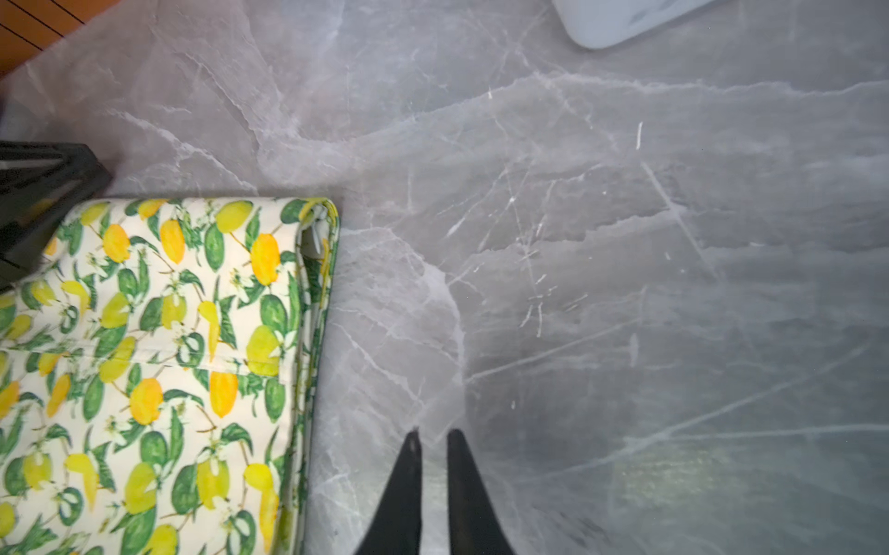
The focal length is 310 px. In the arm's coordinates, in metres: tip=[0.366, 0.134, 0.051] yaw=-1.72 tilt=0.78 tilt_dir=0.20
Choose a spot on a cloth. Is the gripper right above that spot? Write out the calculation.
Cloth: at (162, 328)
Spot straight below the gripper: (460, 421)
Gap right in the image ~ -0.167 m
Gap up in the image ~ 0.040 m
Image right, in the arm's axes = (cos(yaw), sin(yaw)) = (cos(-1.72), sin(-1.72)) = (-0.149, -0.989)
Image up, in the arm's axes = (-sin(yaw), cos(yaw)) = (0.989, -0.149)
Move = gap right * image right + gap up * image up = -0.167 * (-0.149, -0.989) + 0.040 * (0.989, -0.149) = (0.064, 0.159) m
Goal = tip + move = (0.366, 0.134) + (0.064, 0.159) = (0.430, 0.293) m
Distance to move = sqrt(0.064**2 + 0.159**2) = 0.171 m
Lined up (within 0.02 m)? 0.171 >= 0.02, so no
